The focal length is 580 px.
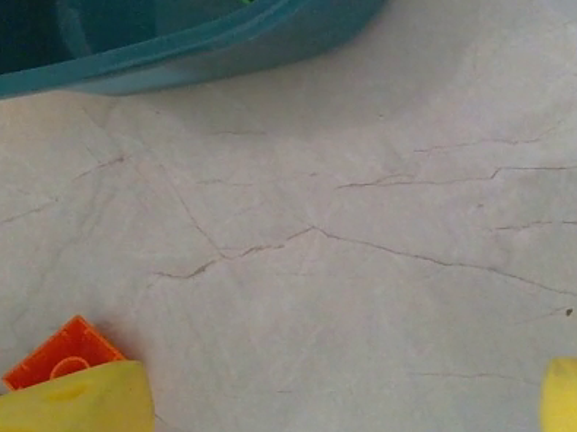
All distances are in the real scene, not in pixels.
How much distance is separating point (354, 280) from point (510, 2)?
9.7cm

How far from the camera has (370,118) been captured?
179 millimetres

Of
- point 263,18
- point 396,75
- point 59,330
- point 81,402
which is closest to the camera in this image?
point 81,402

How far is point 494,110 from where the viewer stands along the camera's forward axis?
162mm

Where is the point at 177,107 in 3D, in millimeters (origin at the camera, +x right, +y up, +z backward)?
(-40, 40, -211)

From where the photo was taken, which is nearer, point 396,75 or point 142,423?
point 142,423

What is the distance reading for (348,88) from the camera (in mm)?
182

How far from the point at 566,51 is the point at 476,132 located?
0.109 ft

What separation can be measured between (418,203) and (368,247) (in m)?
0.021

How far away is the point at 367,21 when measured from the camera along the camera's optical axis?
17.1 centimetres

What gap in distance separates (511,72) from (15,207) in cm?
20.2

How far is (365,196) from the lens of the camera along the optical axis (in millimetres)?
180

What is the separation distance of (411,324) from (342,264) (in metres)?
0.028

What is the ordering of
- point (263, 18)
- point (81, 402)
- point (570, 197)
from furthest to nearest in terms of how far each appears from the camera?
1. point (570, 197)
2. point (263, 18)
3. point (81, 402)

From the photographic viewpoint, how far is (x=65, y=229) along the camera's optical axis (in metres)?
0.235

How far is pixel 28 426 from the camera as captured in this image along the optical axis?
0.074m

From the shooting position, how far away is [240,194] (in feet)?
0.657

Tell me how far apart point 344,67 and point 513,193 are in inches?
2.60

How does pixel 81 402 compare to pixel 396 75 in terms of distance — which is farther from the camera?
pixel 396 75

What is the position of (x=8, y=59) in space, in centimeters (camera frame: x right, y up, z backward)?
(-9.5, 5.4, -19.9)

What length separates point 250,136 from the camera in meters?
0.198

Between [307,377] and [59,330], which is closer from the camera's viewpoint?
[307,377]

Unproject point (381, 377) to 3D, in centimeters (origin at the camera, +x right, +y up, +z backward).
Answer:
(2.9, -5.0, -18.0)
